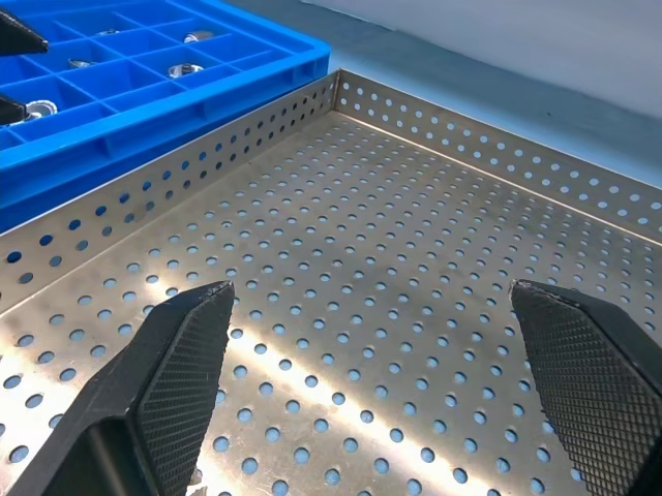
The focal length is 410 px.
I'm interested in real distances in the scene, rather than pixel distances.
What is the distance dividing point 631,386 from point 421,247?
0.236 metres

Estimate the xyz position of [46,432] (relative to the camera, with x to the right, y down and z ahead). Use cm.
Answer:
(-12.2, 8.0, 17.5)

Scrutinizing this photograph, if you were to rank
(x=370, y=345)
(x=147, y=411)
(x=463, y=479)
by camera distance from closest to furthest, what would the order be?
(x=147, y=411)
(x=463, y=479)
(x=370, y=345)

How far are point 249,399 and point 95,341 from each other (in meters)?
0.086

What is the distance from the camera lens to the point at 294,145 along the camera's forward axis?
37.1 centimetres

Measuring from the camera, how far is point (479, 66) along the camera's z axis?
1.758 ft

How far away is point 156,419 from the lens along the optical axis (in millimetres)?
62

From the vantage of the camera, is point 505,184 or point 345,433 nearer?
point 345,433

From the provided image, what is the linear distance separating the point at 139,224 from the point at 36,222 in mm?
67

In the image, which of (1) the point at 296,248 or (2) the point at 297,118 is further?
(2) the point at 297,118

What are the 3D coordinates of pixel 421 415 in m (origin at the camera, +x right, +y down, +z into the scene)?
(0.047, 0.085, 0.205)

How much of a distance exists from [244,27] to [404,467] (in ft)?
1.319

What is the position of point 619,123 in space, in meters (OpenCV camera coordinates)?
(0.336, -0.143, 0.468)

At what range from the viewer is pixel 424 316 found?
25.1cm

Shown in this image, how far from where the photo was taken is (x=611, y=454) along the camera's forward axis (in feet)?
0.218

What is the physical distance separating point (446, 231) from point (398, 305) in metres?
0.091

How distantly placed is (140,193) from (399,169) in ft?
0.710

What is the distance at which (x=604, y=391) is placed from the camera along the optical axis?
0.068 m

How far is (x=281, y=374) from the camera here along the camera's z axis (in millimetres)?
210

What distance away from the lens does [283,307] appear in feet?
0.793

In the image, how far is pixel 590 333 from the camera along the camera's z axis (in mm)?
73

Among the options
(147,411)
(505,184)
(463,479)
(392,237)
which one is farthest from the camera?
(505,184)
